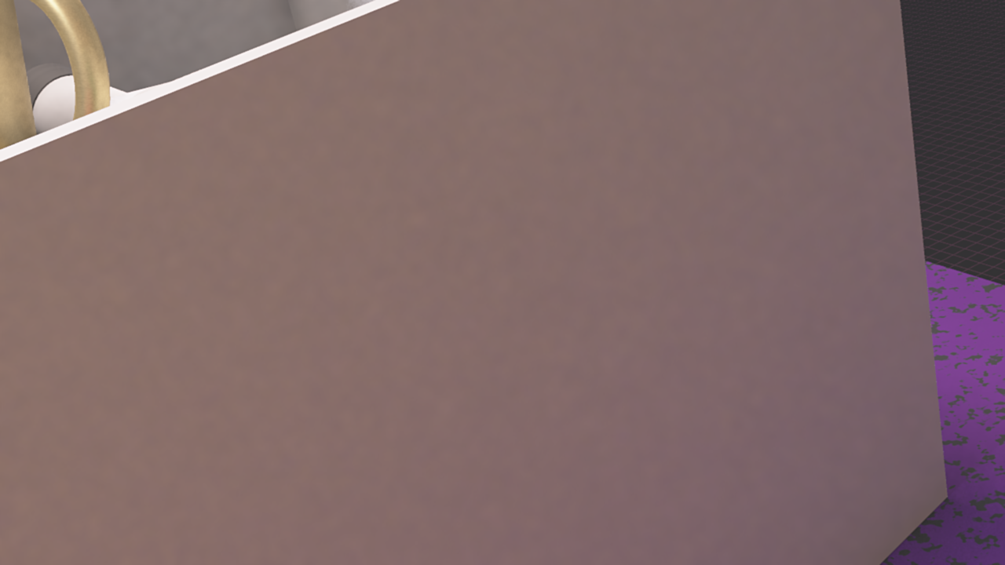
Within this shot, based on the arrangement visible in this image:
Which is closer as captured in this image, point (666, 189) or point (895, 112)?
point (666, 189)

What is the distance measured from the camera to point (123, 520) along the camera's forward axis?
23.3cm

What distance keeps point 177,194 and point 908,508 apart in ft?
0.924

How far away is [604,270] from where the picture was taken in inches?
12.14

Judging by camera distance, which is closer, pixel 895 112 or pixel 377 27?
pixel 377 27

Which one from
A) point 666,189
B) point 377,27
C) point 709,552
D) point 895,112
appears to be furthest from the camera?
point 895,112

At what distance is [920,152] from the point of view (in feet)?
10.362

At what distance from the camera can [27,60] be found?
0.507 meters

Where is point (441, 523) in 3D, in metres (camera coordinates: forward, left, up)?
(0.286, 0.013, -0.051)

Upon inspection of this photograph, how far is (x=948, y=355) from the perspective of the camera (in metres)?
0.522

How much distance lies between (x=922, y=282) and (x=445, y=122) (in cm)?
20.0

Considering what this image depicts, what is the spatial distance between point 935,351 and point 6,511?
0.398 meters

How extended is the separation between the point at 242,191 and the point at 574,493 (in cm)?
11.8

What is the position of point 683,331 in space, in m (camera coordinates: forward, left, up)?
(0.332, -0.045, -0.012)

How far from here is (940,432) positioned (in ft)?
1.413

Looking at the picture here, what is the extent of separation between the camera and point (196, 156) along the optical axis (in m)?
0.232

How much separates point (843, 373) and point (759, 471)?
4.3cm

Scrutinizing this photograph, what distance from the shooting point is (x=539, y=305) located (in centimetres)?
29.6

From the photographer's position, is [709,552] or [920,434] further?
[920,434]

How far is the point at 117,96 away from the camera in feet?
1.432

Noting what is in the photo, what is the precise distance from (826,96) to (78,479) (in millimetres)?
221

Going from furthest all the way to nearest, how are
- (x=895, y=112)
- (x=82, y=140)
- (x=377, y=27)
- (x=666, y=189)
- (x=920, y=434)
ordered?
(x=920, y=434), (x=895, y=112), (x=666, y=189), (x=377, y=27), (x=82, y=140)

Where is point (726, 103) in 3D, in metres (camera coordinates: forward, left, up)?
(0.329, -0.055, 0.044)
